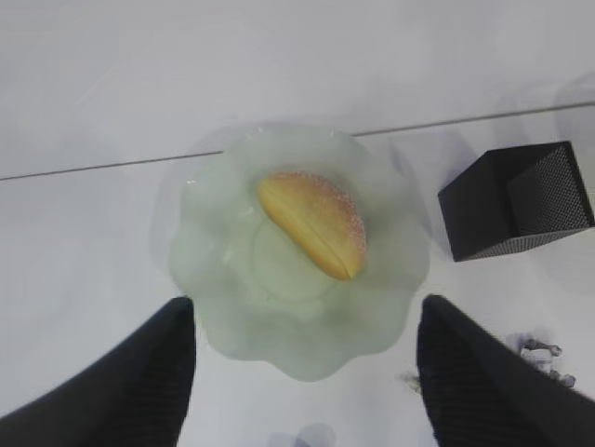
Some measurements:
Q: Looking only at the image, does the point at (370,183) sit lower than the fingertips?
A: No.
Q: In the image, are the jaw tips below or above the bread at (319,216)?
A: Below.
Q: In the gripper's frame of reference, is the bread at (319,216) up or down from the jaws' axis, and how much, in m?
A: Down by 0.075 m.
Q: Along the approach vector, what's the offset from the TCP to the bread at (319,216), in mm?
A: Approx. 262 mm.
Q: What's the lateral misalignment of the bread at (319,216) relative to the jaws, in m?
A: Right by 0.014 m.
